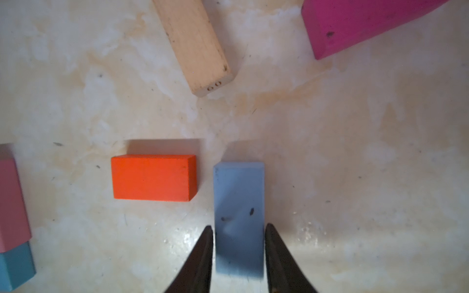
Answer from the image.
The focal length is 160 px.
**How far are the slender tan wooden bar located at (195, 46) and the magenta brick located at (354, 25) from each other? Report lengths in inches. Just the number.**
3.1

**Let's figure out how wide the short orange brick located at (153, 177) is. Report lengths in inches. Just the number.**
1.0

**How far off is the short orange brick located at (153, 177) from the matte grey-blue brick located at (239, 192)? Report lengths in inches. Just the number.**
2.1

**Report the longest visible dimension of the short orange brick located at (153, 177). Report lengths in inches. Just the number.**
2.1

